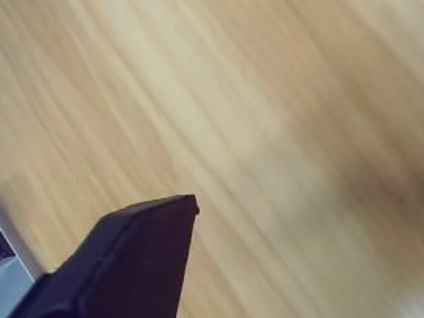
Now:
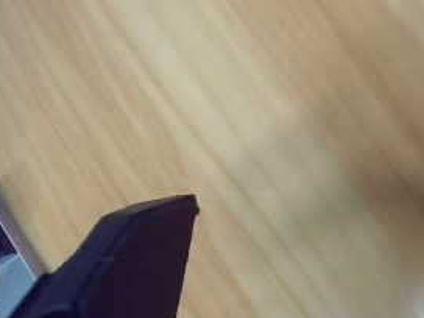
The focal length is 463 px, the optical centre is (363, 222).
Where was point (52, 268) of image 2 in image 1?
[50, 270]
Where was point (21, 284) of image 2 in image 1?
[19, 286]
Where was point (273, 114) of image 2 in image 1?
[260, 123]
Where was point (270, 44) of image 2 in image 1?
[256, 58]
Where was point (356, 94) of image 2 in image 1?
[337, 104]
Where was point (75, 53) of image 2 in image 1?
[72, 67]
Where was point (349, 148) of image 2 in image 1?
[332, 154]
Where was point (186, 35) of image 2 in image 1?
[177, 50]
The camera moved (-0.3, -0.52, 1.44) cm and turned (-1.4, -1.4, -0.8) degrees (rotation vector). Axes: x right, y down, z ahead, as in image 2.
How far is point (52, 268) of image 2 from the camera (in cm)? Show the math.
Same point in image 1: (50, 270)
Lens distortion: small
Without the rotation = (50, 270) rotated by (1.4, 1.4, 0.8) degrees = (66, 254)
Disparity in x = 66 - 52 = 14 px
Pixels from centre = 66 - 363 = -297 px
Depth = (focal length * move right - pixels from centre * move ahead) / disparity = (463 * (-0.3) - (-297) * 1.44) / 14 = (-138.9 - (-427.68)) / 14 = 288.78 / 14 = 20.6 cm
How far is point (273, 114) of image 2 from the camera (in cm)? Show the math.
Same point in image 1: (260, 123)
Lens distortion: small
Without the rotation = (260, 123) rotated by (1.4, 1.4, 0.8) degrees = (273, 110)
Disparity in y = 110 - 114 = -4 px, too small to triangulate
Estimated depth: about 21.3 cm
